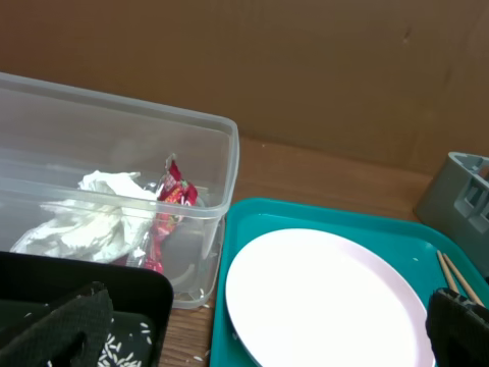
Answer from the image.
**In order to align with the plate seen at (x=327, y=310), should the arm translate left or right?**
right

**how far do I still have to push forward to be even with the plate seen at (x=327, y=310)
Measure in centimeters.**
15.0

